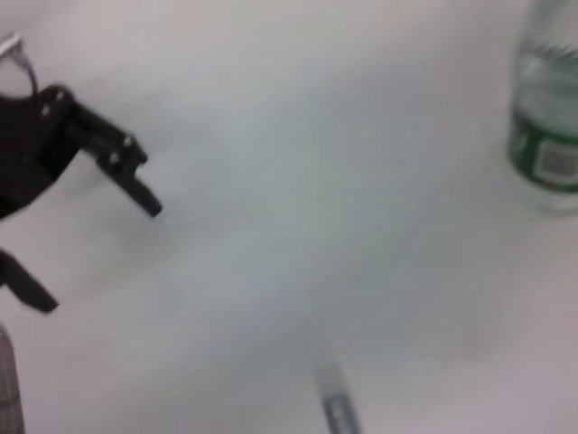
<question>How far is the spot at pixel column 369, row 211 from me, looking through this camera (centimeters)?</question>
<answer>I'd say 34.3 centimetres.</answer>
<question>Depth reading at the spot at pixel column 276, row 286 (centimeters)?</question>
<answer>It's 33.7 centimetres away.</answer>
<question>The spot at pixel column 120, row 86: how much farther than the spot at pixel column 526, row 67 (centimeters)?</question>
<answer>Around 23.3 centimetres, I think.</answer>
<question>Which one's further back, the spot at pixel column 7, row 248 or the spot at pixel column 6, row 33?</question>
<answer>It's the spot at pixel column 6, row 33.</answer>
<question>Straight-line distance, the spot at pixel column 526, row 67 to the spot at pixel column 7, row 248 (centimeters)?</question>
<answer>That's roughly 36.9 centimetres.</answer>
<question>What's the range from the camera to the spot at pixel column 86, row 15 (centimeters)?</question>
<answer>51.3 centimetres or so.</answer>
<question>Please determine how far apart the spot at pixel column 6, row 33 and the spot at pixel column 86, row 15 are. Report lengths in centimeters.</question>
<answer>approx 8.9 centimetres</answer>
<question>what's the real distance the spot at pixel column 369, row 211 to the spot at pixel column 276, row 286
Report lengths in centimeters.</question>
<answer>Somewhere around 7.5 centimetres.</answer>
